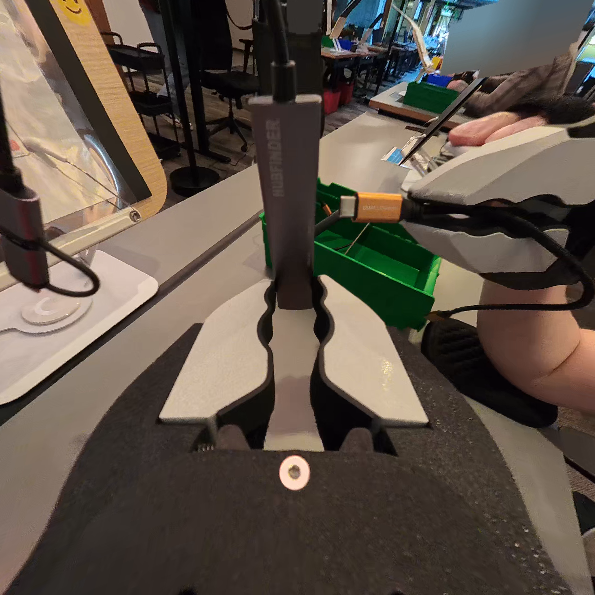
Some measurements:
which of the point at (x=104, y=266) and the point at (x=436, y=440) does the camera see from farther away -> point at (x=104, y=266)
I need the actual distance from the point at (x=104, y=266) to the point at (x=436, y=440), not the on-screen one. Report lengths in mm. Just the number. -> 496
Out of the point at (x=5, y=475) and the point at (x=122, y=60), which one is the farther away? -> point at (x=122, y=60)
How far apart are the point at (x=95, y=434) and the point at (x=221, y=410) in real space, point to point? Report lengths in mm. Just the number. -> 29
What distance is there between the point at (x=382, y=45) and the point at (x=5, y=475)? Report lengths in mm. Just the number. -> 7228
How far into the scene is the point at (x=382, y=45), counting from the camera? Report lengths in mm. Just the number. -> 4923
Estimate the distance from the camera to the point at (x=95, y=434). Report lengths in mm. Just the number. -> 59
